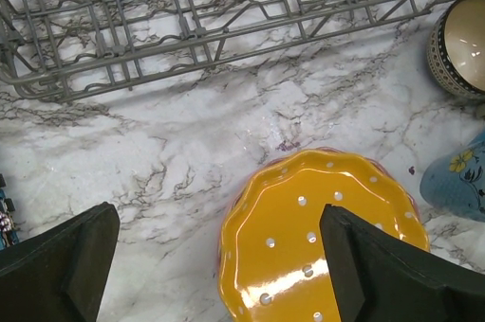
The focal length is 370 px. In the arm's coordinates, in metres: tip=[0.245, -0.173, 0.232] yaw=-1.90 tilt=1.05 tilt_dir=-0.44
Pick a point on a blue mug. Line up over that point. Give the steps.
Blue mug: pixel (484, 182)
Where the gripper would land: (187, 223)
Error right in the image ~ 0.243 m
Error up in the image ~ 0.030 m
Image right, in the arm's axes = (cos(yaw), sin(yaw)) = (cos(-1.90), sin(-1.90)) = (-0.323, -0.946)
Image up, in the arm's axes = (-sin(yaw), cos(yaw)) = (0.946, -0.323)
Move = error right * image right + error up * image up = 0.243 * (-0.323, -0.946) + 0.030 * (0.946, -0.323) = (-0.050, -0.240) m
Goal = tip + move = (0.245, -0.173) + (-0.050, -0.240) = (0.195, -0.413) m
Length of the move = sqrt((-0.050)**2 + (-0.240)**2) = 0.245 m
Already lined up (within 0.02 m)? 0.245 >= 0.02, so no
